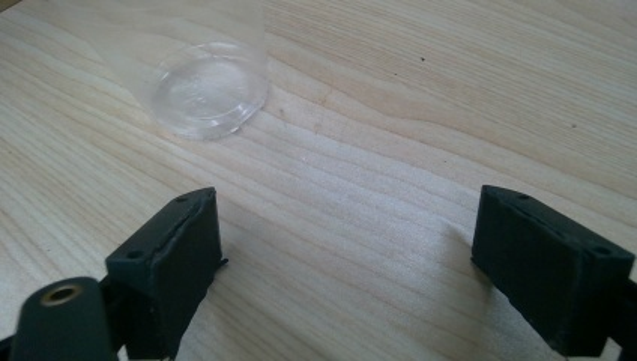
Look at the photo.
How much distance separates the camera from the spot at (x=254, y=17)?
roughly 16.0cm
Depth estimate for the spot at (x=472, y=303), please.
roughly 9.6cm
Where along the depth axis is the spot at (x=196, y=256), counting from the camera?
roughly 7.3cm
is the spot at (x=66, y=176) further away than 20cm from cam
no
